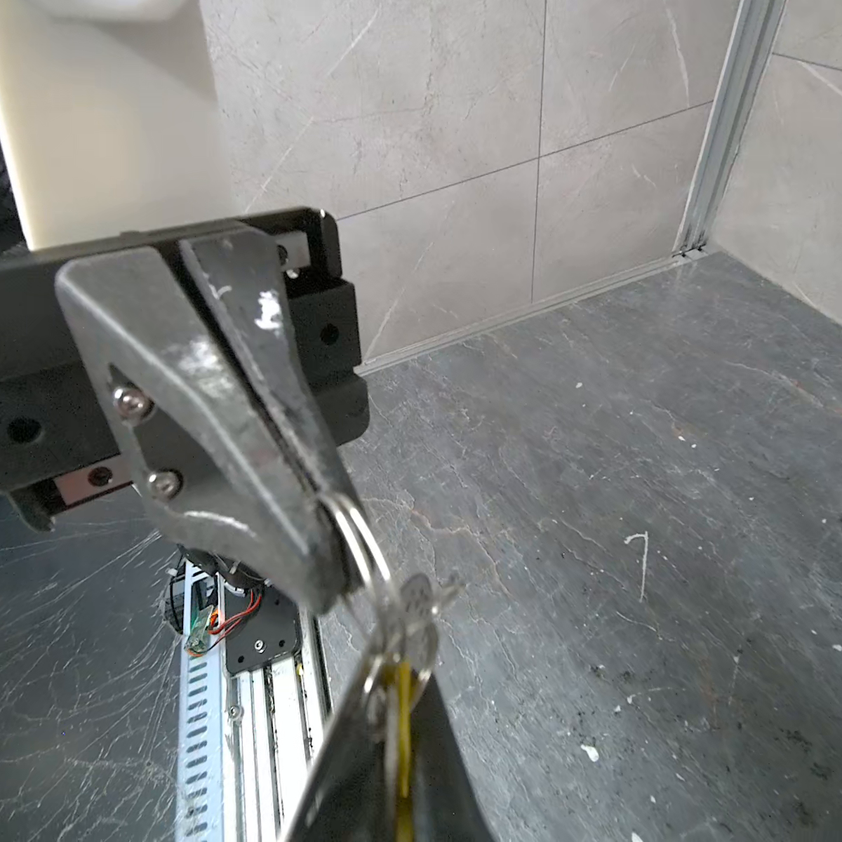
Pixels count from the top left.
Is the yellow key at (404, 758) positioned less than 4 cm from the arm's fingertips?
Yes.
